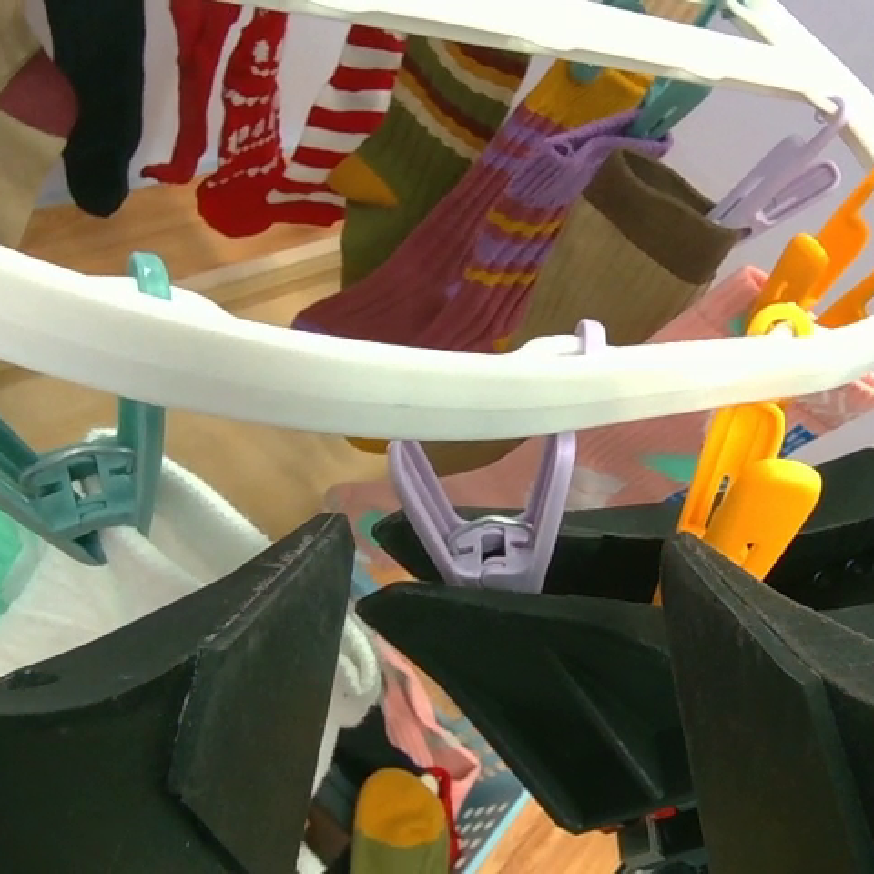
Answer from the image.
Q: Is 1.7 in more than the distance from the fingertips to the purple clothespin at [510, 567]? True or false?
A: true
